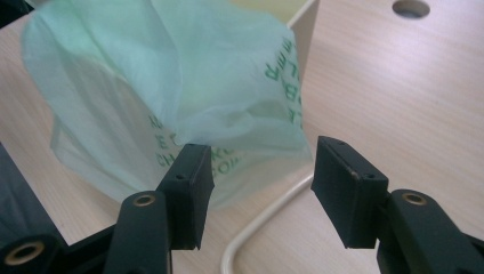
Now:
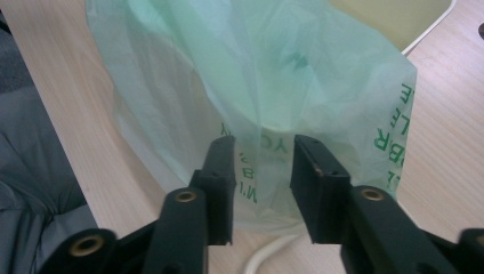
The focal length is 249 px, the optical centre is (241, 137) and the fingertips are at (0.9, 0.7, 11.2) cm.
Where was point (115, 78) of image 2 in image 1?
[57, 109]
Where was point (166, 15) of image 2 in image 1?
[87, 36]
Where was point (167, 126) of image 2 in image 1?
[112, 140]
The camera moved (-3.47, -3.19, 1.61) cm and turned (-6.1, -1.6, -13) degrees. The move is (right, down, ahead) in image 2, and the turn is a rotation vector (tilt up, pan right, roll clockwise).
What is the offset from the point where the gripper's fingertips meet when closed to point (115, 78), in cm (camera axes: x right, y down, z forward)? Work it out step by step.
In image 1: (57, 109)
Lens distortion: small
Without the rotation = (57, 109) rotated by (6.1, 1.6, 13) degrees = (77, 42)
Parallax in x = 77 - 115 = -38 px
Pixels from centre = 77 - 241 = -164 px
Depth = (focal length · move right - pixels from centre · move ahead) / parallax = (249 · (-3.47) - (-164) · 1.61) / (-38) = (-864.03 - (-264.04)) / (-38) = -599.99 / (-38) = 15.8 cm
Right of the camera = (x - centre x) · depth / focal length = (115 - 241) · 15.8 / 249 = -8.0 cm
Down from the camera = (y - centre y) · depth / focal length = (78 - 137) · 15.8 / 249 = -3.7 cm
Offset = (right, down, depth) - fingertips = (-8.0, -3.7, 15.8) - (0.9, 0.7, 11.2) = (-8.9, -4.4, 4.6) cm
If I closed now, would that point be between the fingertips? no
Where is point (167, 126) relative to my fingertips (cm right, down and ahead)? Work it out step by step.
In image 1: (112, 140)
Lens distortion: small
Without the rotation = (112, 140) rotated by (6.1, 1.6, 13) degrees = (125, 85)
Parallax in x = 125 - 167 = -42 px
Pixels from centre = 125 - 241 = -116 px
Depth = (focal length · move right - pixels from centre · move ahead) / parallax = (249 · (-3.47) - (-116) · 1.61) / (-42) = (-864.03 - (-186.76)) / (-42) = -677.27 / (-42) = 16.1 cm
Right of the camera = (x - centre x) · depth / focal length = (167 - 241) · 16.1 / 249 = -4.8 cm
Down from the camera = (y - centre y) · depth / focal length = (126 - 137) · 16.1 / 249 = -0.7 cm
Offset = (right, down, depth) - fingertips = (-4.8, -0.7, 16.1) - (0.9, 0.7, 11.2) = (-5.7, -1.4, 4.9) cm
If I closed now, would that point be between the fingertips? no
